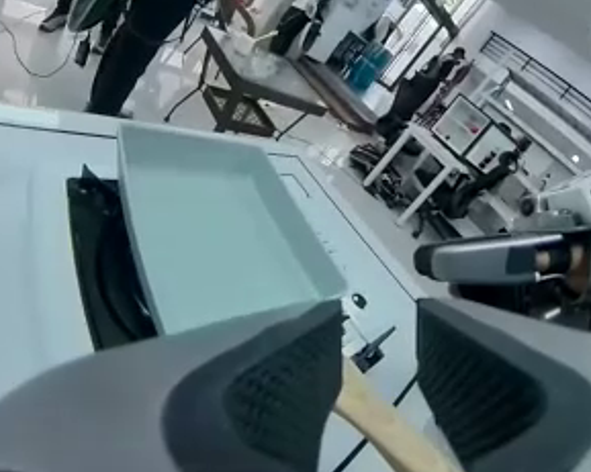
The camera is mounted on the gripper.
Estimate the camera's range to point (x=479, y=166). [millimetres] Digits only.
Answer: 2302
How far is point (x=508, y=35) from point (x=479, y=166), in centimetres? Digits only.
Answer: 283.6
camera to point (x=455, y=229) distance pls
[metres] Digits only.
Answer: 2.930
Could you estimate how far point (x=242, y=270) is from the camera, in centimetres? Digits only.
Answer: 28.0
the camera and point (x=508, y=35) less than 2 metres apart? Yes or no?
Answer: no
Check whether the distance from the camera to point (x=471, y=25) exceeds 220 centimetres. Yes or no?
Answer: yes
